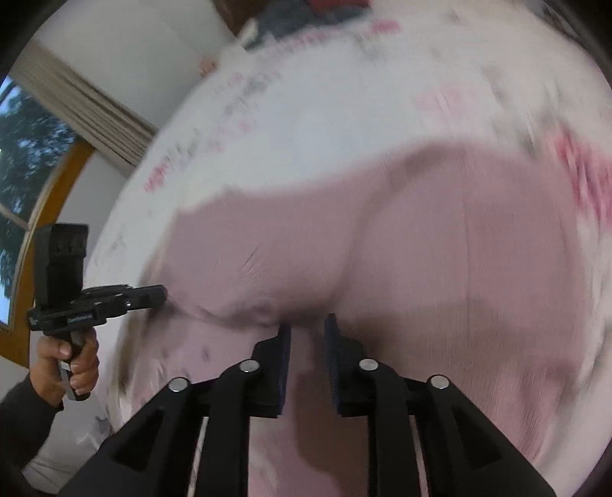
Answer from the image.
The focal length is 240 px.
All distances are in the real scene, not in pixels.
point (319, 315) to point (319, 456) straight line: 10.5 centimetres.
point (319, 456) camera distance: 11.8 centimetres.
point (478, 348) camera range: 10.1 centimetres.
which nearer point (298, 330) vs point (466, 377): Point (466, 377).
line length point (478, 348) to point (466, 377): 1.8 centimetres.
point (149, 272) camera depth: 33.4 centimetres.
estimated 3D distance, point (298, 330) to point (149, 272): 31.0 centimetres.
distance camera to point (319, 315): 16.5 centimetres.
